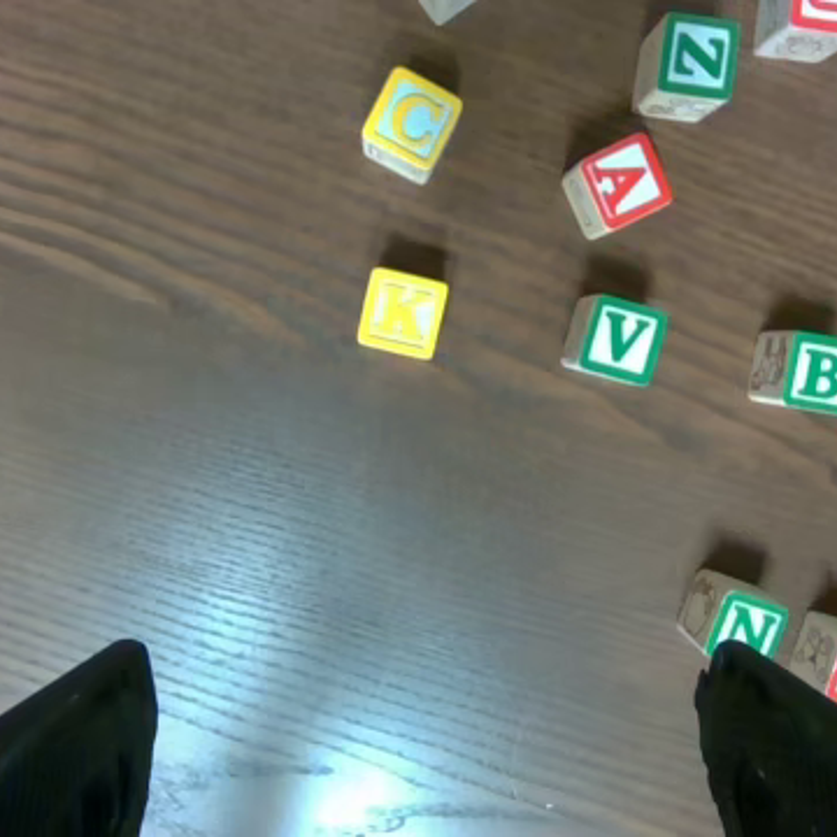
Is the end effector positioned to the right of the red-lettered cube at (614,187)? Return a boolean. false
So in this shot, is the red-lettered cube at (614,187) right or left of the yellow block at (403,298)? right
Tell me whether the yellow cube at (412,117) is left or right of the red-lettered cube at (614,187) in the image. left
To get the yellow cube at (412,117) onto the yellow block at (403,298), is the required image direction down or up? down
